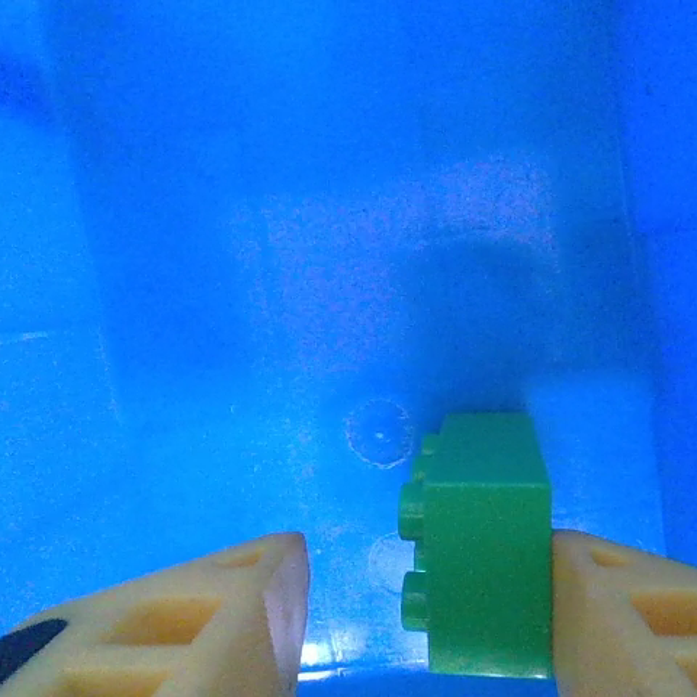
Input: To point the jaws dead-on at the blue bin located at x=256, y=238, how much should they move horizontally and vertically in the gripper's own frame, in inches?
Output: You'd move 1.5 in left and 1.5 in up.
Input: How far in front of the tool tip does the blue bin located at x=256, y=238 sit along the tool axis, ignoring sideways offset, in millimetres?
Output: 60 mm from the fingertips.
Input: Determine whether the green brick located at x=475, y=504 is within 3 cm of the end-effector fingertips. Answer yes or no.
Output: Yes
